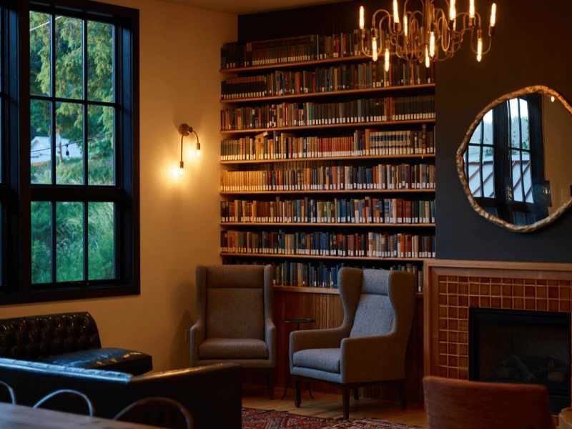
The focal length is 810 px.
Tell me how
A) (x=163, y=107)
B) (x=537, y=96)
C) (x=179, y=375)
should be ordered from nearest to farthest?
(x=179, y=375), (x=537, y=96), (x=163, y=107)

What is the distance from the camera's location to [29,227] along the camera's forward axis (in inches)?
250

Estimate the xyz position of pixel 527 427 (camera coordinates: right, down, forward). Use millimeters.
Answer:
(998, 882, 3339)

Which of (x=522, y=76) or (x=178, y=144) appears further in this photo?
(x=178, y=144)

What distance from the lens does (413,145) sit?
6.84 metres

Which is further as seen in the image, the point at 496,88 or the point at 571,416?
the point at 496,88

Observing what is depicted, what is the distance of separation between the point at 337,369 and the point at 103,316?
205 cm

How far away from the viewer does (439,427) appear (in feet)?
11.7

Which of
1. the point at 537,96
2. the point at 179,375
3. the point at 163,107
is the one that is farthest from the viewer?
the point at 163,107

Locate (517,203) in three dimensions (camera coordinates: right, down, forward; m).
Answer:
(1.75, -0.08, 6.11)

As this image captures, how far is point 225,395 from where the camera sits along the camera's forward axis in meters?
4.16

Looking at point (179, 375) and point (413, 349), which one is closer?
point (179, 375)

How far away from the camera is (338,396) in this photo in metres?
7.09

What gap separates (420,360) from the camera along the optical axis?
22.2 ft

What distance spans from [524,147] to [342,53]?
1.90m

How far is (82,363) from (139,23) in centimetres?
308

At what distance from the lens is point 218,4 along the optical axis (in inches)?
296

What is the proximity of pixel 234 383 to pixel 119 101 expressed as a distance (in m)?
3.64

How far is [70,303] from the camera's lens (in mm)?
6617

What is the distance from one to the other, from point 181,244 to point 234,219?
2.05 feet

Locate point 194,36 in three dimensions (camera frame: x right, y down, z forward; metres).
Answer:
(-0.85, -1.67, 7.60)

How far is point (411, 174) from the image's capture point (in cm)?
684

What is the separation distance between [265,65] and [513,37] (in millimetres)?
2384
